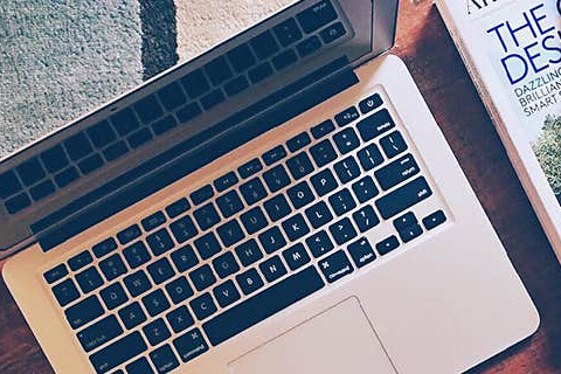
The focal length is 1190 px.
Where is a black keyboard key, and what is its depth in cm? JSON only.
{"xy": [262, 305], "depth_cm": 85.7}
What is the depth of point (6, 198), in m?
0.821
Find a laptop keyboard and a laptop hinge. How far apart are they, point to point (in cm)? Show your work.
Laptop keyboard: at (244, 248), depth ≈ 85.3 cm
Laptop hinge: at (186, 160), depth ≈ 85.8 cm
Gap in the image plane ≈ 7.7 cm
Depth gap = 85.8 - 85.3 = 0.5 cm
Total distance = √(gap in the image plane² + depth gap²) = √(7.7² + 0.5²) = 7.7 cm
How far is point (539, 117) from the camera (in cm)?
86.5
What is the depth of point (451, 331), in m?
0.868
